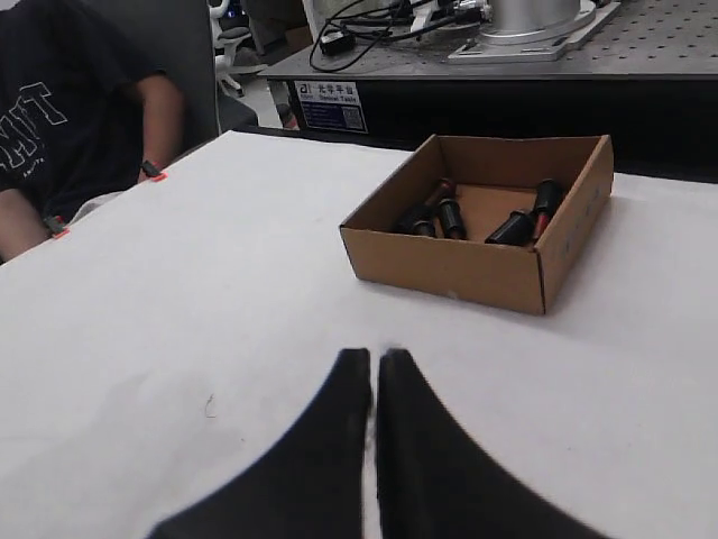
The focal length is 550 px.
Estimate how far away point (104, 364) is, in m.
0.419
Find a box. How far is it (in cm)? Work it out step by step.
Position in the image: (449, 268)
Edge pixels: (341, 225), (595, 225)
Apparent size = 595 - 341 = 254 px
True size ≈ 18.3 cm
Distance from the camera = focal length · true size / apparent size = 550 · 18.3 / 254 = 39.6 cm
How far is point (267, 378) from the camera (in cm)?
36.1
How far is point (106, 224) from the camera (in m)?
0.638
